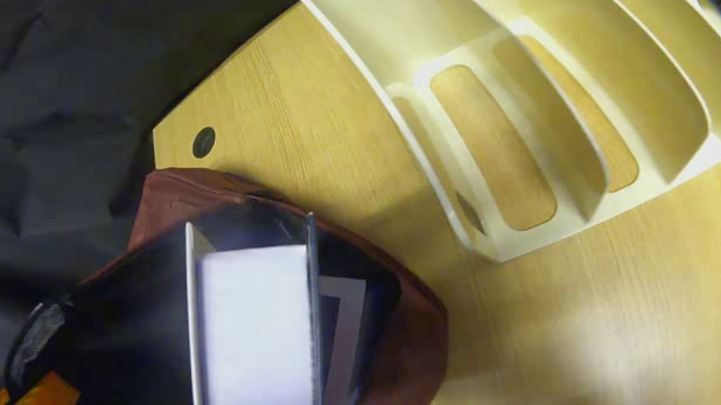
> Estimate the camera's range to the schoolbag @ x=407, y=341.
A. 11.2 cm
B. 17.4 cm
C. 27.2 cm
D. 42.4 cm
C. 27.2 cm
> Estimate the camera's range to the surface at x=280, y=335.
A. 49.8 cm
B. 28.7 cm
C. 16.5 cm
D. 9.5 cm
D. 9.5 cm
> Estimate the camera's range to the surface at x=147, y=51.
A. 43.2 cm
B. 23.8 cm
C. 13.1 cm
A. 43.2 cm
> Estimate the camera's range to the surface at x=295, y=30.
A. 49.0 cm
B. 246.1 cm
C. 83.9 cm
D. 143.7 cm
A. 49.0 cm
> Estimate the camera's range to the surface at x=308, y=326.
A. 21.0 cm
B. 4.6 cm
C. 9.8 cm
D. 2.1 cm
C. 9.8 cm
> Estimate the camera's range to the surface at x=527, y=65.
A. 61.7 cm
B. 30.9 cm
B. 30.9 cm
